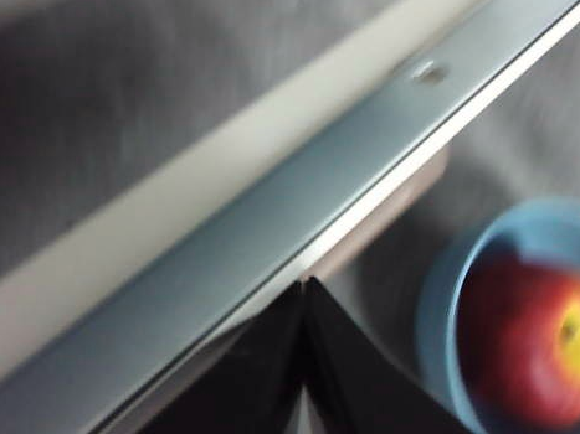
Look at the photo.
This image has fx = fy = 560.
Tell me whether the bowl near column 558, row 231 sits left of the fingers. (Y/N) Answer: N
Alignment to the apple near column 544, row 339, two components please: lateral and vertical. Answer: 9.7 centimetres to the right / 7.9 centimetres down
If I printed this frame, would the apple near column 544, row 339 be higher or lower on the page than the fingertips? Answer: lower
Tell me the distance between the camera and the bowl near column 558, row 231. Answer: 27.1 centimetres
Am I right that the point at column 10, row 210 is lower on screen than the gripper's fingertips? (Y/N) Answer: N
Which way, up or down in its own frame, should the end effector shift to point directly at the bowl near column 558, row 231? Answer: down
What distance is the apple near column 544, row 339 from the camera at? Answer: 23.0 centimetres
